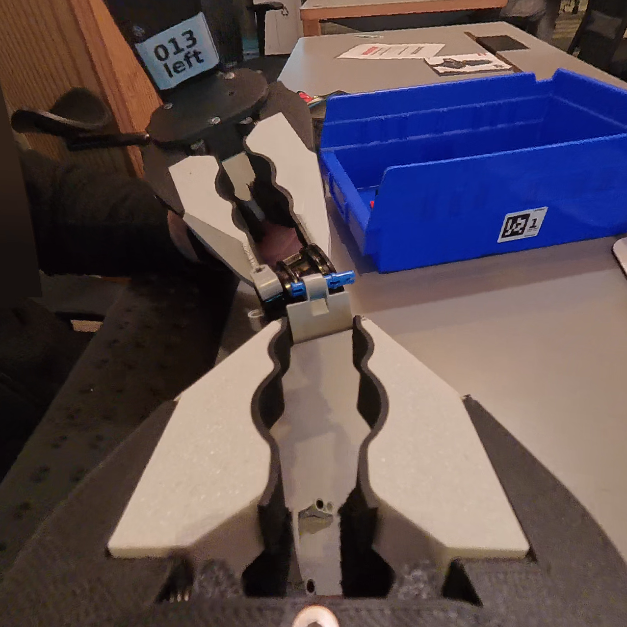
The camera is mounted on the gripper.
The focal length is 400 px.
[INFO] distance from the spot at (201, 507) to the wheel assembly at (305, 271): 10 cm
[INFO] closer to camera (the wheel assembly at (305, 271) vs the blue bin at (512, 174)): the wheel assembly
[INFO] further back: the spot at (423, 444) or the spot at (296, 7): the spot at (296, 7)
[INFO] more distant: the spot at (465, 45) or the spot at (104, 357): the spot at (465, 45)
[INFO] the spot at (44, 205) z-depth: 38 cm
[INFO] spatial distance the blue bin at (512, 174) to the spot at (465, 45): 119 cm
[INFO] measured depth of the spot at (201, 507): 7 cm
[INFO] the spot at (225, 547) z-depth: 6 cm
